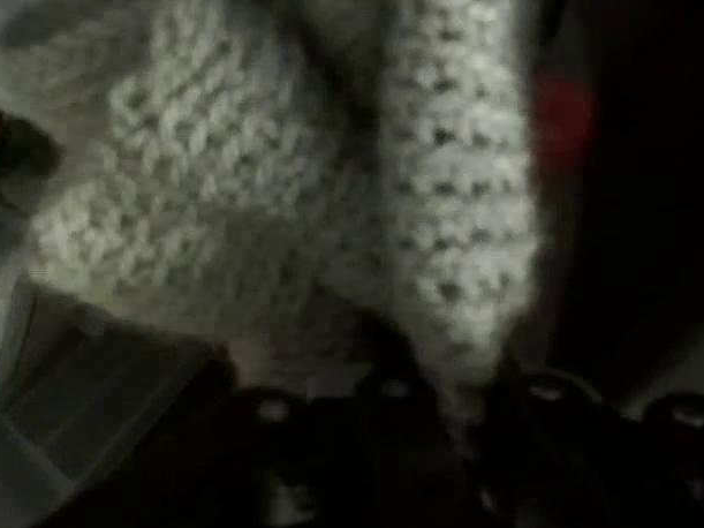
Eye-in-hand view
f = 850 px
| distance camera to pixel (330, 224) | 129 mm |
| est. distance pixel (7, 353) to pixel (157, 296) | 291 mm |
| depth of the grey knitted cloth at (247, 155) | 123 mm |
